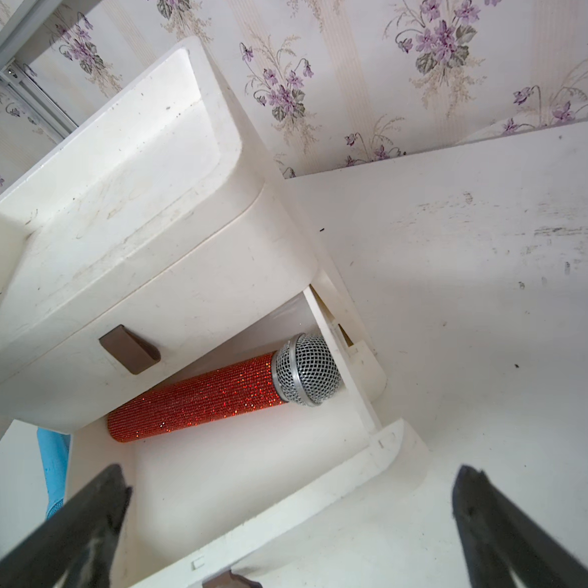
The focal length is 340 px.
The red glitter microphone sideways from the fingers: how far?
0.007 m right
